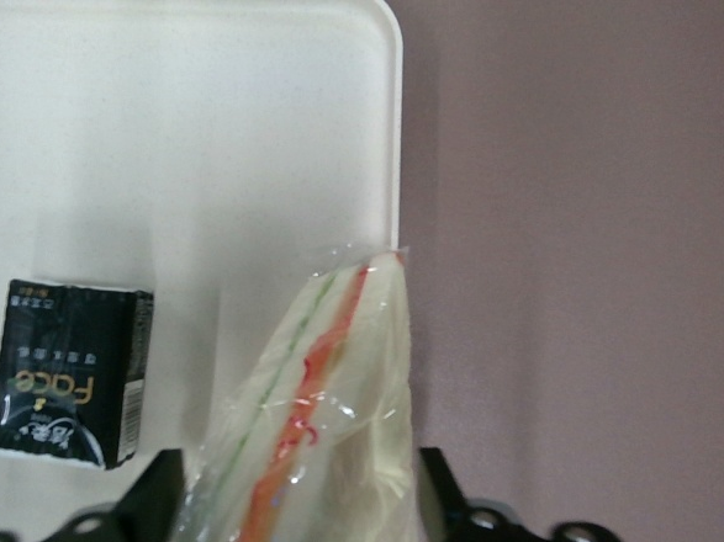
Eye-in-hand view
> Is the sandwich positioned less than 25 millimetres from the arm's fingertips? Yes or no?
yes
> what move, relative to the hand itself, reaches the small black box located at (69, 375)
97 millimetres to the left, 17 millimetres up and 38 millimetres forward
